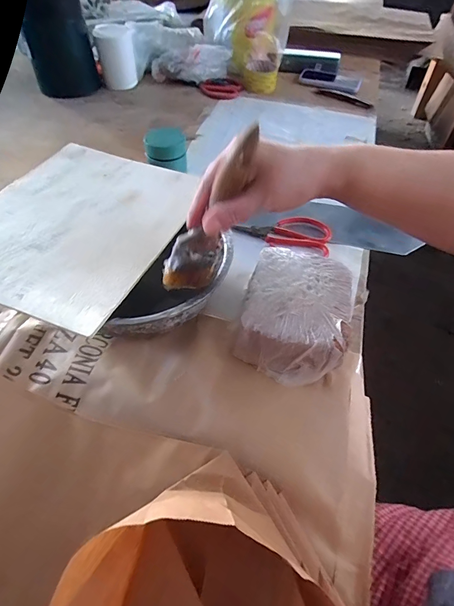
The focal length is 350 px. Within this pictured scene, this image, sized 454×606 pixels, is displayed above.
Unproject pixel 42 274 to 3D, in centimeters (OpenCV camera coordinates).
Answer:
(-19.1, -3.0, 35.9)

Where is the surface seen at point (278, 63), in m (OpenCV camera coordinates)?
(0.143, -0.657, 0.951)

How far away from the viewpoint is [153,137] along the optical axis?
0.532 meters

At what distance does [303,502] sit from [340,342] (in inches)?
5.83

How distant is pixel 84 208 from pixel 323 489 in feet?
1.345

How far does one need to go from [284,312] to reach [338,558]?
21.6cm

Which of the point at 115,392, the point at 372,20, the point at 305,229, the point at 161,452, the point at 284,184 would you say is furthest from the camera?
the point at 372,20

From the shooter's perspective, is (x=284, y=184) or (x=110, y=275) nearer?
(x=284, y=184)

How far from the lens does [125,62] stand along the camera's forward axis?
2.753ft

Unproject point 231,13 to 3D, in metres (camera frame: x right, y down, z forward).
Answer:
(0.012, -0.711, 0.850)

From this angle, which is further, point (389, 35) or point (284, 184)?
point (389, 35)

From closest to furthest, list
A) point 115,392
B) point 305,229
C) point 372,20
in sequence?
point 115,392, point 305,229, point 372,20

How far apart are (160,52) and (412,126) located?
213.9 cm

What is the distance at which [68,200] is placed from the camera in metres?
0.444

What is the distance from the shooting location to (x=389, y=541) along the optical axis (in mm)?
370

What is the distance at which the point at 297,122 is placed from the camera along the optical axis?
0.819 metres

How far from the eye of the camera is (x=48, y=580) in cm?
26.3

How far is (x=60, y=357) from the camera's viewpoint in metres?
0.380

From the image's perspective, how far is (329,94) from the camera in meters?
0.881

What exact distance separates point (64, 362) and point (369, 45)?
123.8 cm

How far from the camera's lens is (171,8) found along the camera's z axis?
1.040 metres

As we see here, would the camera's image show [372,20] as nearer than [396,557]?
No

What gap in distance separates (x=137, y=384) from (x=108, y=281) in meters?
0.110
